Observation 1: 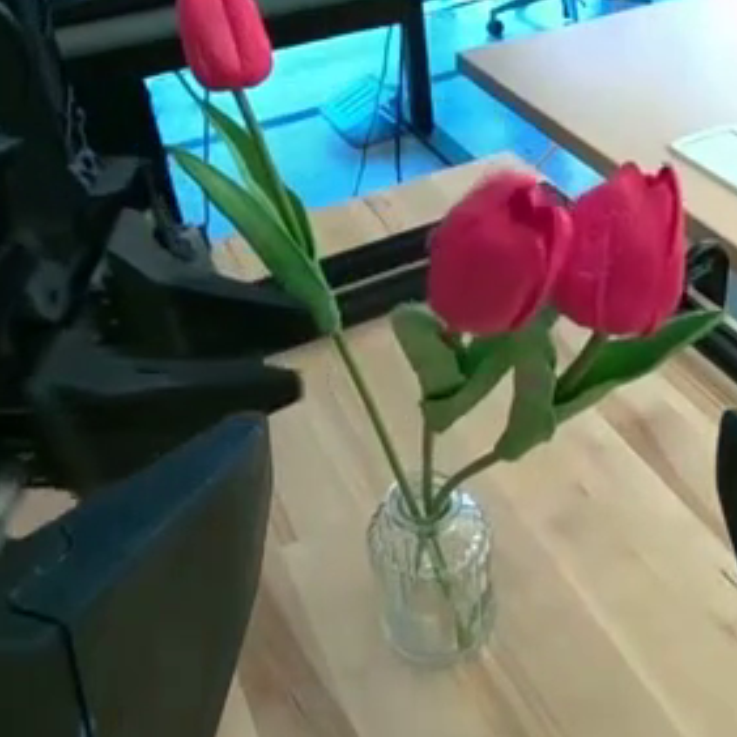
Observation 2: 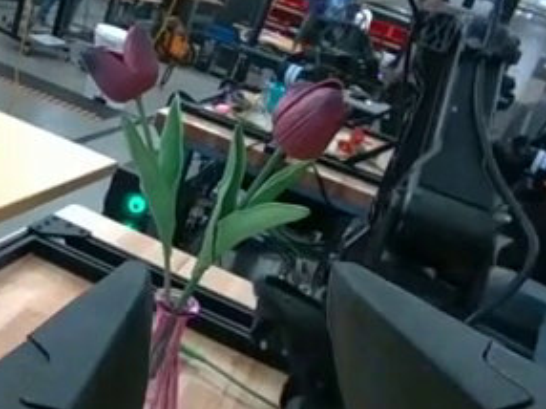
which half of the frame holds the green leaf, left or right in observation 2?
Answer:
left
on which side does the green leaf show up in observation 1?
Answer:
right
